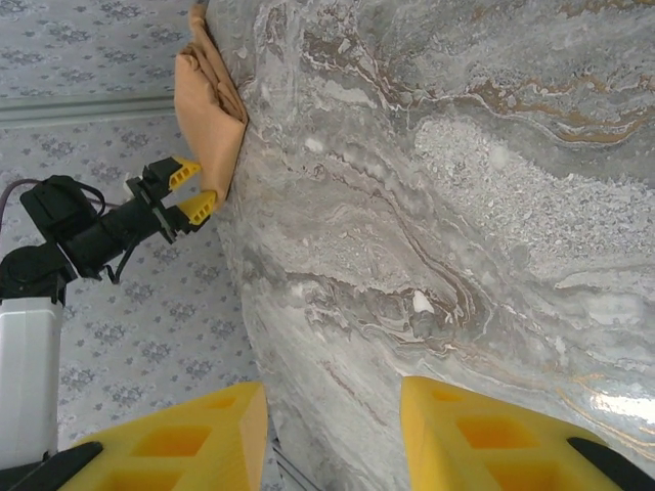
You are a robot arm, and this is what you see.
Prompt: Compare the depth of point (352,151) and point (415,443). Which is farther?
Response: point (352,151)

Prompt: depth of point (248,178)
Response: 552 millimetres

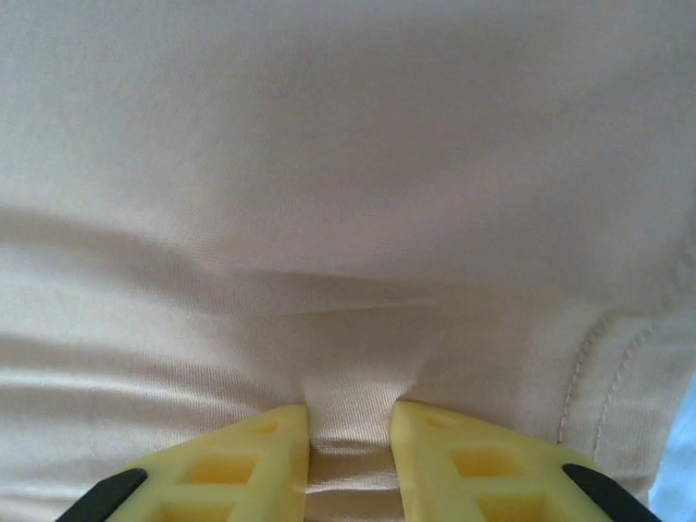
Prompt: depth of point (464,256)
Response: 72 millimetres

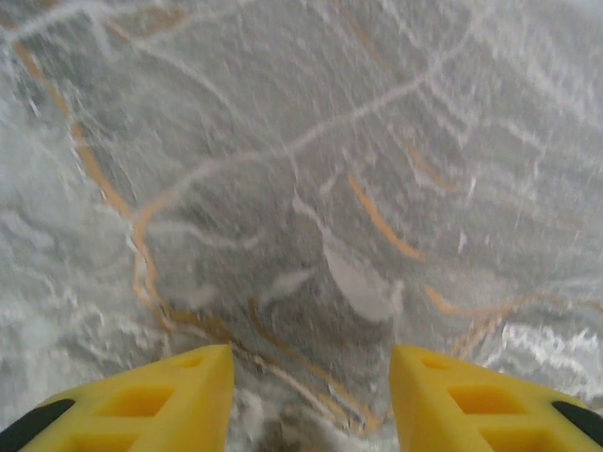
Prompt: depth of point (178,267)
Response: 93 millimetres

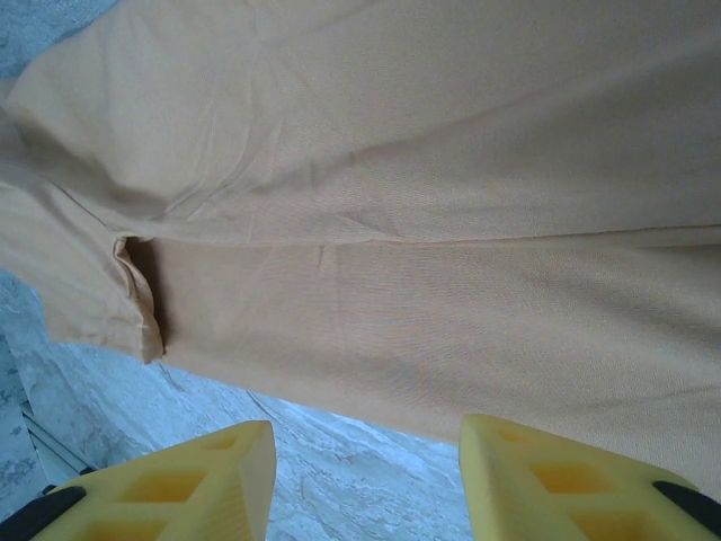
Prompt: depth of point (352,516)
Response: 229 millimetres

